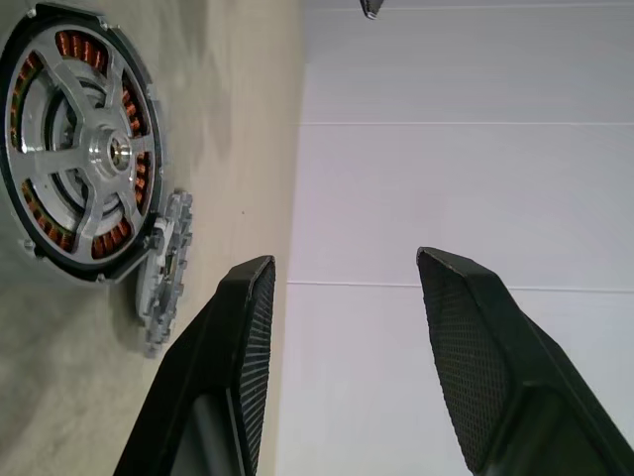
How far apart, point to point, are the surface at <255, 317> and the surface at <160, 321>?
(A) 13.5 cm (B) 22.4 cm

(A) 13.5 cm

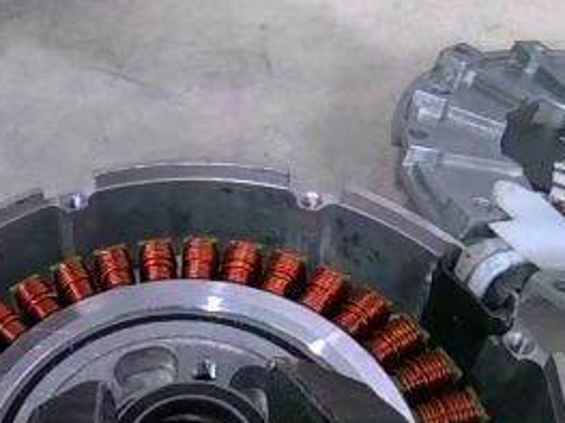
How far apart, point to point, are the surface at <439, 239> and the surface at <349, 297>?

1.4 cm

